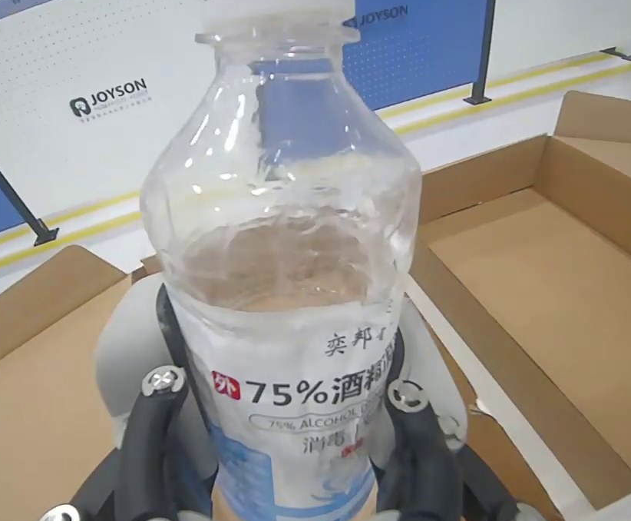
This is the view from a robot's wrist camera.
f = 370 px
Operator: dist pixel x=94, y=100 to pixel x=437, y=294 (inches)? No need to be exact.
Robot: 87 in
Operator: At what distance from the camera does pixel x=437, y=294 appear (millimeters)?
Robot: 337 mm
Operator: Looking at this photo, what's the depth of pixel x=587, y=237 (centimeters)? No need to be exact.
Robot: 40 cm
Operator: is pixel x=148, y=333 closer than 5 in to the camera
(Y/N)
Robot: Y
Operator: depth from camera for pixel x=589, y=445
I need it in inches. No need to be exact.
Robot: 8 in
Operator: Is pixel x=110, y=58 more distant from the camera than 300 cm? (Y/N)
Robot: N
